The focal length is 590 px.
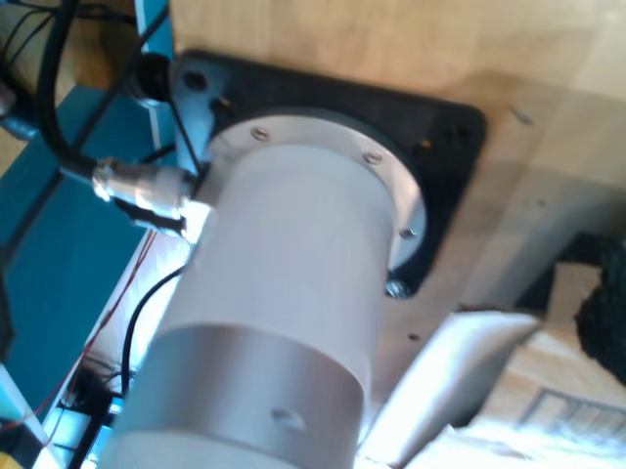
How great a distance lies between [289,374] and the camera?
0.202 meters

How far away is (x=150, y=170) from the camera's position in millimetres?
292

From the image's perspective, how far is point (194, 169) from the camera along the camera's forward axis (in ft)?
1.044

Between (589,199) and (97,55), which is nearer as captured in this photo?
(589,199)

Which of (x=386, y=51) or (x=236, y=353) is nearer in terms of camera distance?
(x=236, y=353)

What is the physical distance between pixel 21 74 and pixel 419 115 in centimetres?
131.6

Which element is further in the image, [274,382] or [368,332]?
[368,332]

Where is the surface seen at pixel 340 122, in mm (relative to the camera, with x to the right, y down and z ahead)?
(14, -52, 266)

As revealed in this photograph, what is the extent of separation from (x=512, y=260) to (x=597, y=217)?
5.1cm

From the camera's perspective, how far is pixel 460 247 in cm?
33.2

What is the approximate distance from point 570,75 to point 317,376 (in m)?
0.157

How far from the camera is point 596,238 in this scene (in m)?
0.301

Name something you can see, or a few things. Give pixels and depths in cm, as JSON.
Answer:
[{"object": "black mounting plate", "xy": [444, 136], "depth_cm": 27.3}]

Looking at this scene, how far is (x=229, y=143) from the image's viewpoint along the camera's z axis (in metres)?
0.287

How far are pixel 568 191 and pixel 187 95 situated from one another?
0.188 metres

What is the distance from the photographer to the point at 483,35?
0.780ft

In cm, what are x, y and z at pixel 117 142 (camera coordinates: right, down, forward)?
(-40.4, -20.2, 125.4)

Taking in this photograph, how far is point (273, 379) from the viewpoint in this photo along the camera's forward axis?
199 mm
